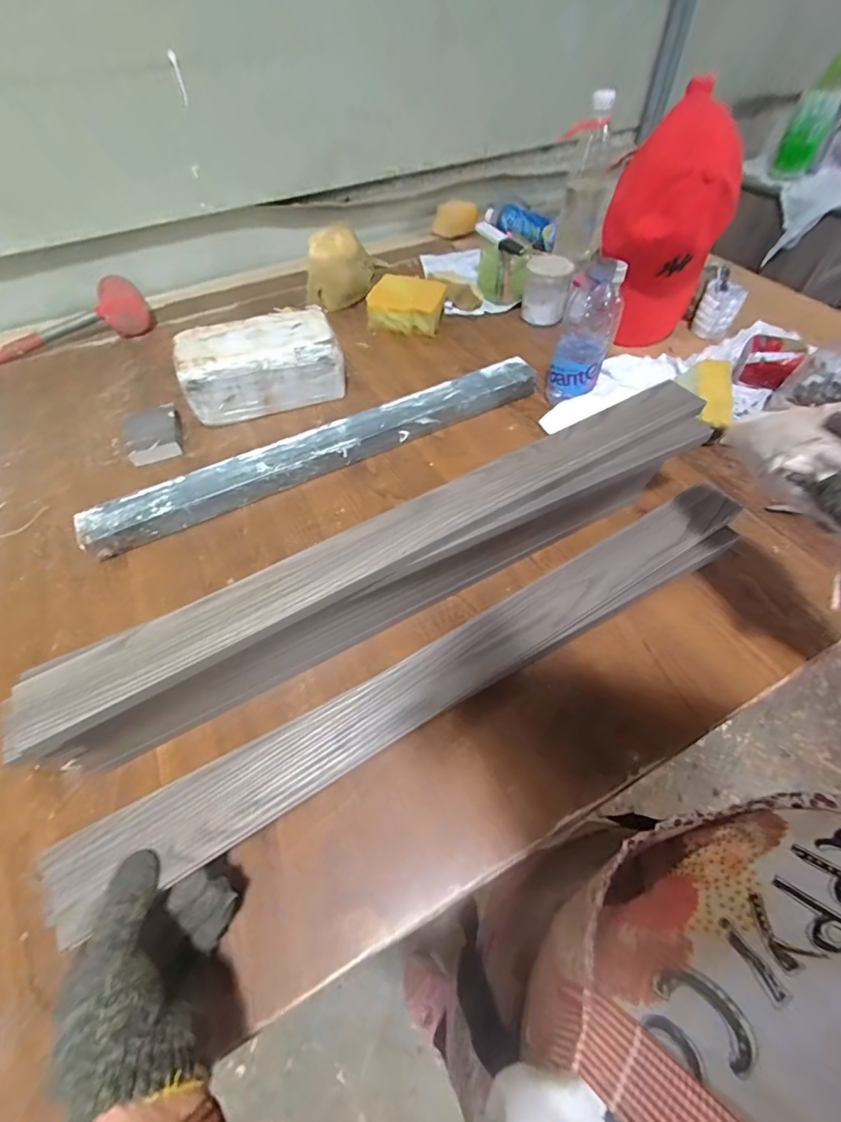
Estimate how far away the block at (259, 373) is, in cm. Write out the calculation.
Opposite edges: (178, 382), (341, 350)
Physical size: about 25.8 cm
Size in the image = sqrt((341 - 178)^2 + (382 - 350)^2) = 166 px
Focal length: about 440 px
Distance from the camera = focal length * physical size / size in the image = 440 * 25.8 / 166 = 68.4 cm
